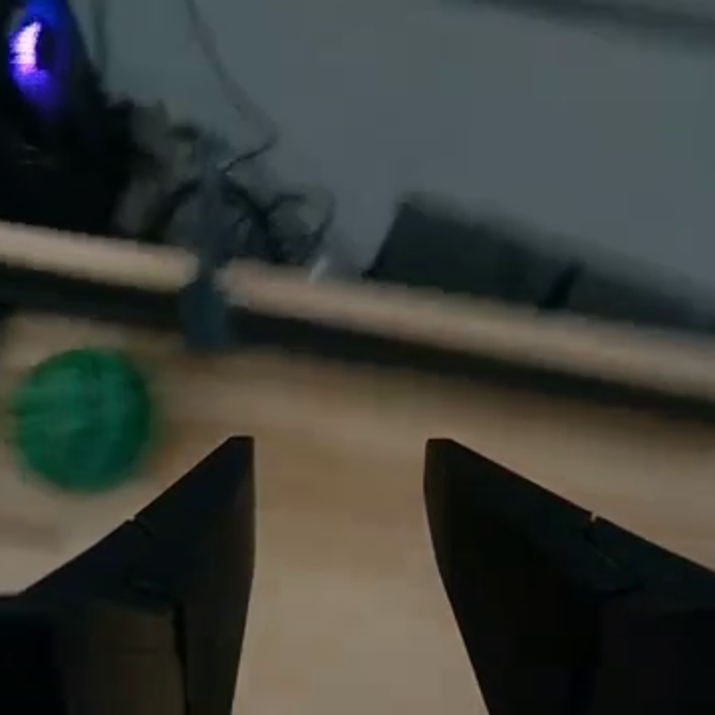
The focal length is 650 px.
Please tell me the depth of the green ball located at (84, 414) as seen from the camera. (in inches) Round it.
It's 10 inches away.
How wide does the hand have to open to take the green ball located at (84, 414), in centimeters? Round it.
About 5 centimeters.
